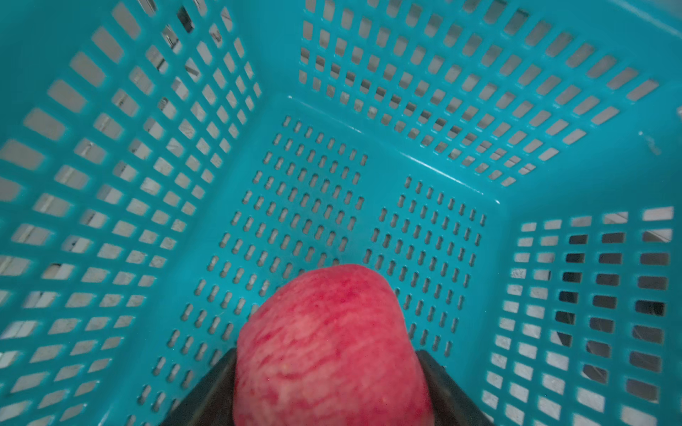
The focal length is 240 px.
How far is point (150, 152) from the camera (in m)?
0.105
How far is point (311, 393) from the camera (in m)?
0.062
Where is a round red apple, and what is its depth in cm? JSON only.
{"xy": [333, 346], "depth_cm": 6.7}
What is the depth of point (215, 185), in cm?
15.0
